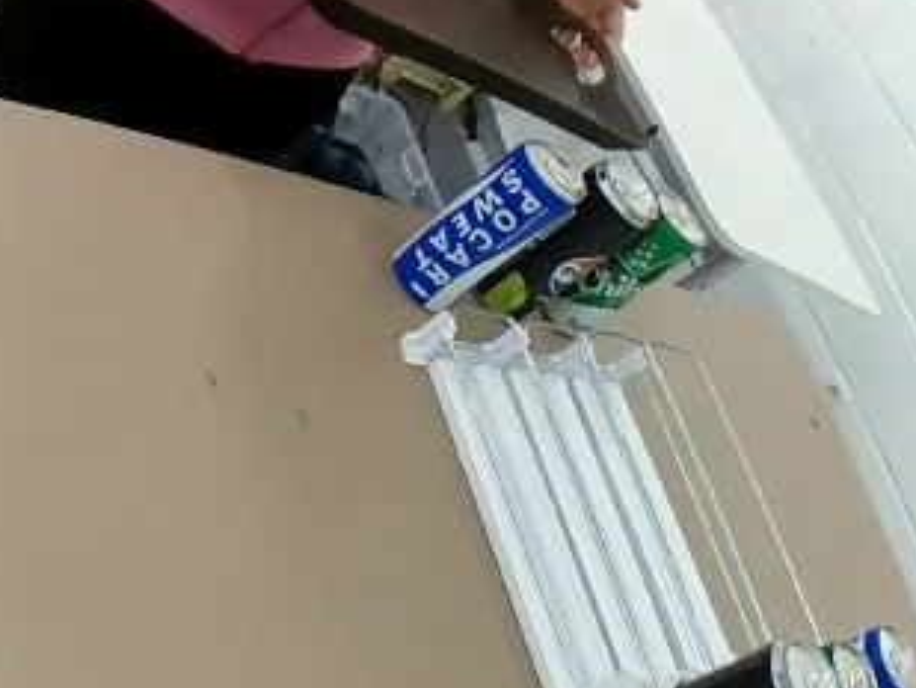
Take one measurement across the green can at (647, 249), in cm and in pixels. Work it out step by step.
True size ≈ 12.8 cm
Opposite edges: (572, 325), (689, 208)
Size in pixels = √((689 − 572)² + (325 − 208)²) = 165 px
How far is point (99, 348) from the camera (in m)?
0.504
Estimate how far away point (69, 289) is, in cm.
50.6
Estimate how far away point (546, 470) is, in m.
0.710
